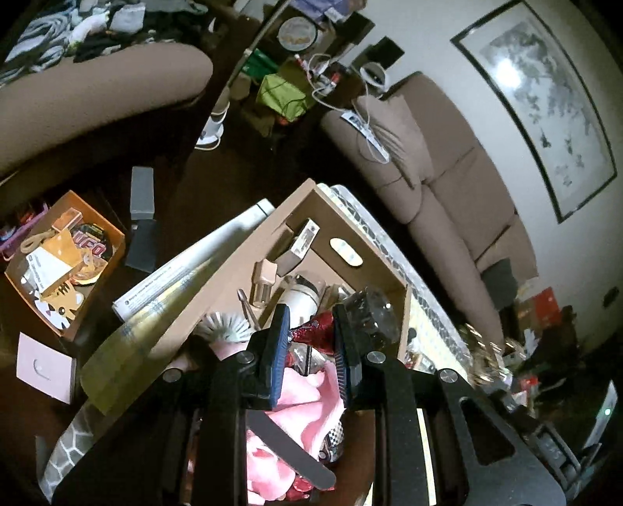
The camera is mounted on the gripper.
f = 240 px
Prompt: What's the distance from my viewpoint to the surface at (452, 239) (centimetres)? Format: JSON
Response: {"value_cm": 119.6}

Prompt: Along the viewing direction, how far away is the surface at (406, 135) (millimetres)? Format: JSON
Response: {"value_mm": 1031}

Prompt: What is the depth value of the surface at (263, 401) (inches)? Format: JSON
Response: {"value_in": 2.5}

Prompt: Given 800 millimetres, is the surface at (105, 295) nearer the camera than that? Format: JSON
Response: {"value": true}

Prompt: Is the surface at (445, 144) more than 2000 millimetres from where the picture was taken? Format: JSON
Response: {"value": false}

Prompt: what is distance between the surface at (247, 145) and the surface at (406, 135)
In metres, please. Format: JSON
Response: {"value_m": 0.796}

